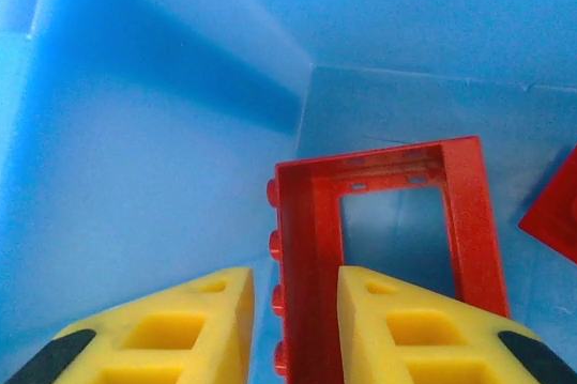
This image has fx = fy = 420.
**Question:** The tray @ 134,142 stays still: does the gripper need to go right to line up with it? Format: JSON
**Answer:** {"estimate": false}

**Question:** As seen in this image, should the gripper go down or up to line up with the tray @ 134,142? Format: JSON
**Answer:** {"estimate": "up"}

